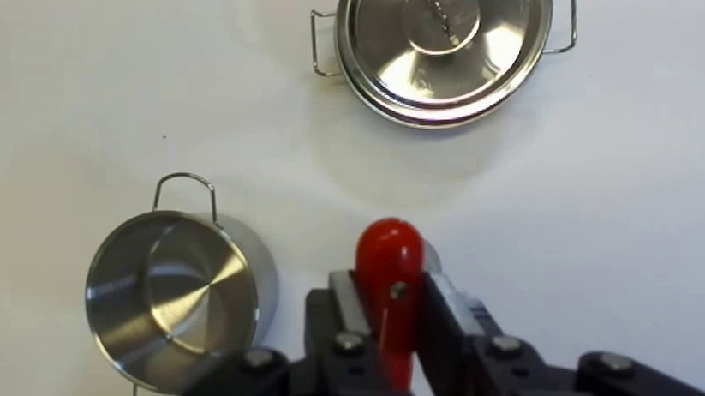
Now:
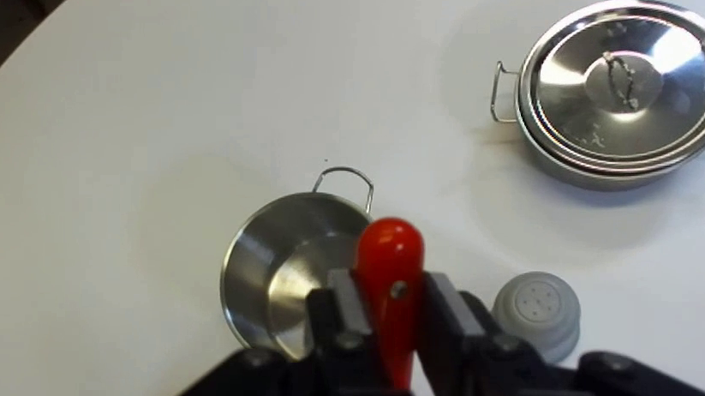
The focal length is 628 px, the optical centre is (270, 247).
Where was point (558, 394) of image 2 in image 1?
on the gripper
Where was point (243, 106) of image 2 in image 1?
[53, 86]
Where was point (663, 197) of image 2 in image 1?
[497, 118]
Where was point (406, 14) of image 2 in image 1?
out of view
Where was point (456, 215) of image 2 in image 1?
[305, 173]
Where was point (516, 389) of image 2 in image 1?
on the gripper
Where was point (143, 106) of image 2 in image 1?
out of view
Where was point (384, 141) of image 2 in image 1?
[215, 102]
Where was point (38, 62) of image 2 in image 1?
out of view
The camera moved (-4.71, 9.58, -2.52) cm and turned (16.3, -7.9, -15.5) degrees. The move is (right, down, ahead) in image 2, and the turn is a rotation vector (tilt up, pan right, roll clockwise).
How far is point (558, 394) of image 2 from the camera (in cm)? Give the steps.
Same point in image 1: it moves with the camera, so can't triangulate
Depth ≈ 10.5 cm
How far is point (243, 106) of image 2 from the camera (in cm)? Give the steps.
Same point in image 1: (53, 86)
Lens distortion: small
Corrected for the turn = (53, 86) rotated by (-16.3, 7.9, 15.5) degrees = (176, 232)
Shift in y = 232 - 106 = 126 px
Pixels from centre = 232 - 247 = -15 px
Depth = (focal length · move down - pixels from centre · move ahead) / shift = (628 · 9.58 - (-15) · (-2.52)) / 126 = (6016.24 - 37.8) / 126 = 5978.44 / 126 = 47.4 cm
